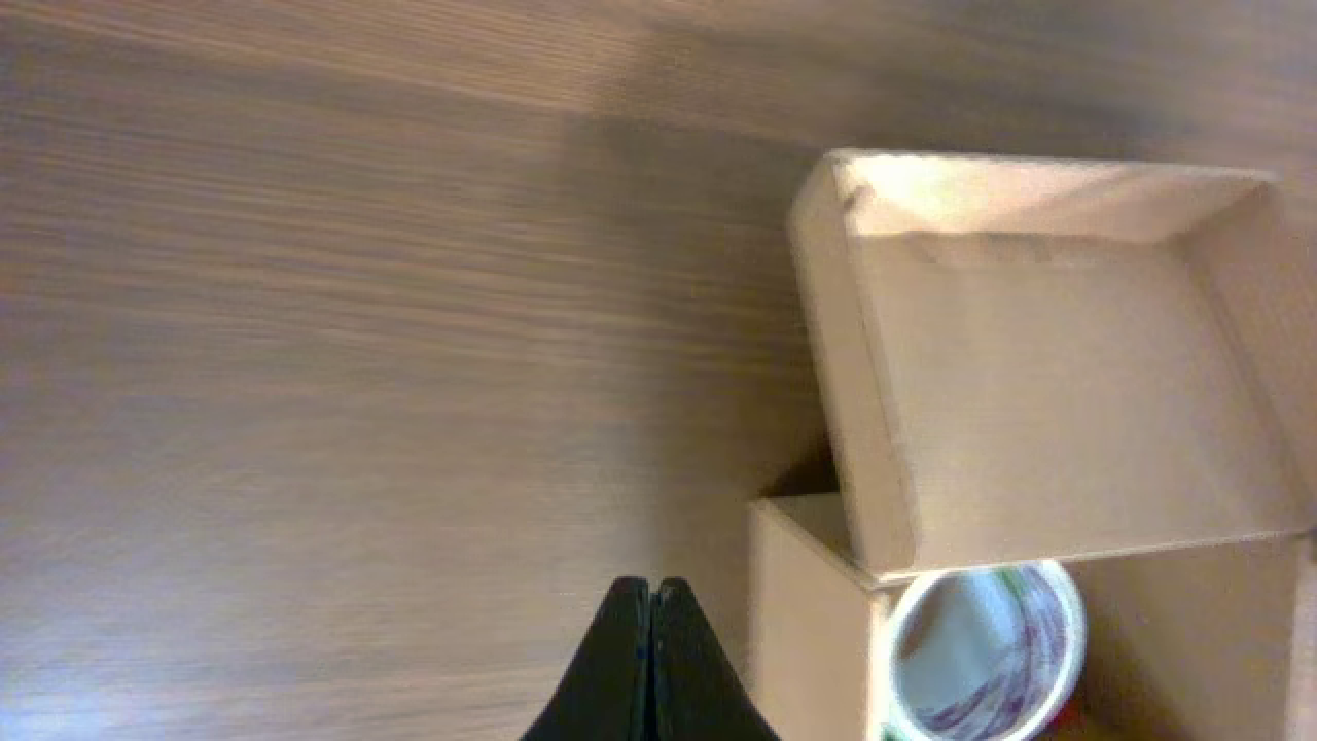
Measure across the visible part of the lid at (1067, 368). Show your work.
Actual span ~ 14.0 cm
Opposite edges: (1045, 161), (1087, 554)
Span in the image = sqrt((1087 - 1045)**2 + (554 - 161)**2) = 395 px
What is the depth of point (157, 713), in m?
0.264
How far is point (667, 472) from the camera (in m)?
0.300
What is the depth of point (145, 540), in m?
0.256
